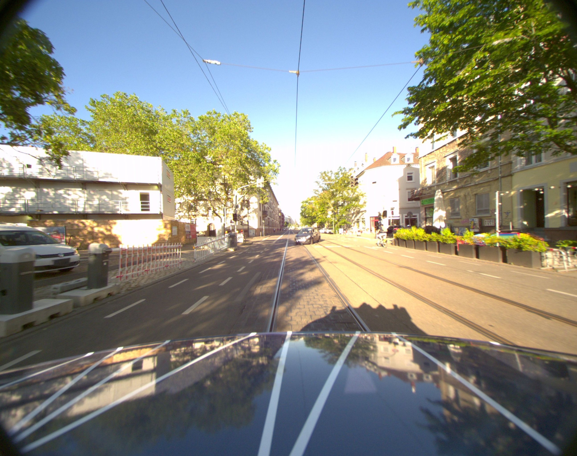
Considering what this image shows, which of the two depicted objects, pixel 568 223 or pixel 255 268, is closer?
pixel 255 268

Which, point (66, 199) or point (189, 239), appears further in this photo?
point (189, 239)

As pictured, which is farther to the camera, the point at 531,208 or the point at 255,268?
the point at 531,208

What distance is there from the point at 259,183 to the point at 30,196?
18980 millimetres

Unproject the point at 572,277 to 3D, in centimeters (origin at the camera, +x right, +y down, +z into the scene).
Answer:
(814, 137, 584)

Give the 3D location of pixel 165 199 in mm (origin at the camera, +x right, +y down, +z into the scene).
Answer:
(-12949, -3191, 21077)

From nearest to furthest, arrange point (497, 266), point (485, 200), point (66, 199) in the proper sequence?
point (497, 266) < point (485, 200) < point (66, 199)

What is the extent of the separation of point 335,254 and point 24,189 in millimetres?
25564

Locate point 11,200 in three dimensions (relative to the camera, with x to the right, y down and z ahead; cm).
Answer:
(-2267, -244, 1649)

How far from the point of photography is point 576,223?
10.5 meters

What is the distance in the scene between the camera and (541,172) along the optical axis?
1175 centimetres

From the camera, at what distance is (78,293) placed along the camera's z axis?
5.00 m

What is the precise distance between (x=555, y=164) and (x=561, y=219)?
3027 mm

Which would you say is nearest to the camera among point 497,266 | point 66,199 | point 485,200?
point 497,266

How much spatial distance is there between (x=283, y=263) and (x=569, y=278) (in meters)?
9.29

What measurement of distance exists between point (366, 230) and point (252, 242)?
24.4 meters

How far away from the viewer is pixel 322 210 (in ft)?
189

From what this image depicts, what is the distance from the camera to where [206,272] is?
8541 millimetres

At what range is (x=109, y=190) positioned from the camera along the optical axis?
18.6m

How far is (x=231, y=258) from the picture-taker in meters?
12.4

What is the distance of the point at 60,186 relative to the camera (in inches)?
689

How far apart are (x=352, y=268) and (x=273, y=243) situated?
52.1 ft

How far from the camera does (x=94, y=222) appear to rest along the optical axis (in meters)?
17.4
